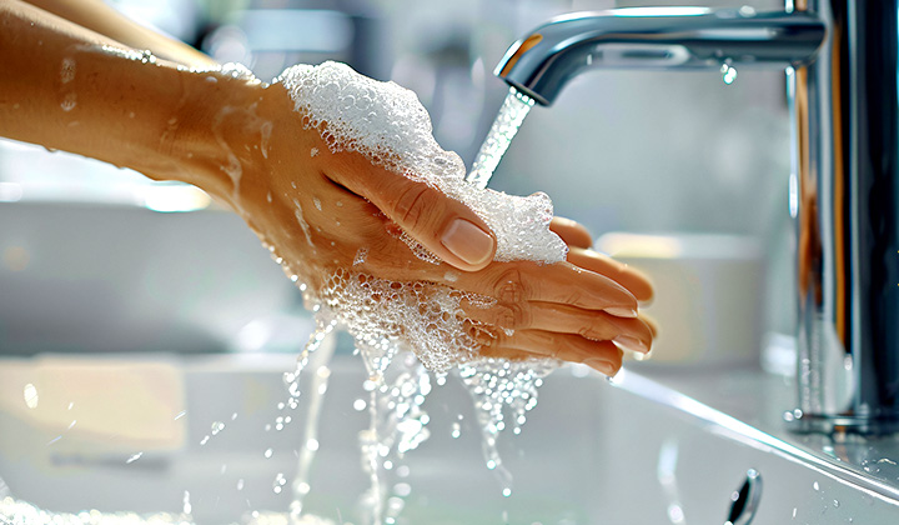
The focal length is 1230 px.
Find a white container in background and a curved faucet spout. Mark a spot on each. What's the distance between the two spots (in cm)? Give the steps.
White container in background: pixel (698, 294), depth ≈ 65.6 cm
Curved faucet spout: pixel (656, 43), depth ≈ 45.1 cm
Difference in the image plane ≈ 11.3 cm
Depth difference = 65.6 − 45.1 = 20.5 cm
Total distance = √(difference in the image plane² + depth difference²) = √(11.3² + 20.5²) = 23.4 cm
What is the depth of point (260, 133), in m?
0.438
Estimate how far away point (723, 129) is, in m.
0.805
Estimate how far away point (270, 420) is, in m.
0.619
